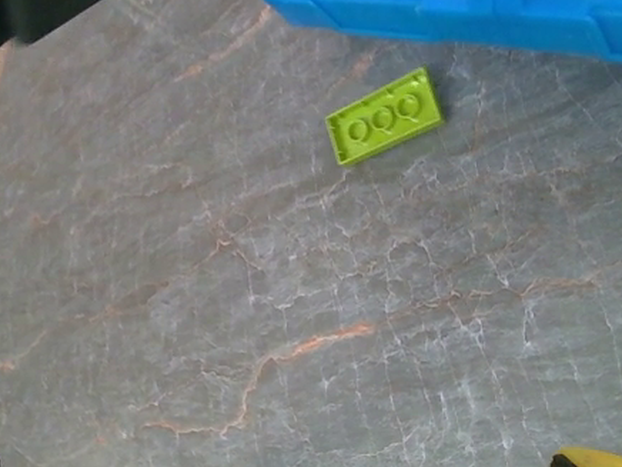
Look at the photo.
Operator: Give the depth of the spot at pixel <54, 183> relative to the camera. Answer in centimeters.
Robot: 54.7 centimeters
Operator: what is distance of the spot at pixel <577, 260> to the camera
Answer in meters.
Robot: 0.261 meters
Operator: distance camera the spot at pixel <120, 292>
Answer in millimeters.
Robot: 441 millimeters
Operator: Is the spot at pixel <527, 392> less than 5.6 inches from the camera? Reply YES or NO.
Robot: NO
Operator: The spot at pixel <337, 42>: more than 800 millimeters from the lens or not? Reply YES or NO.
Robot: NO
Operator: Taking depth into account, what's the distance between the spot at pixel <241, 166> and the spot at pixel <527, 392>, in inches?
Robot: 9.4 inches
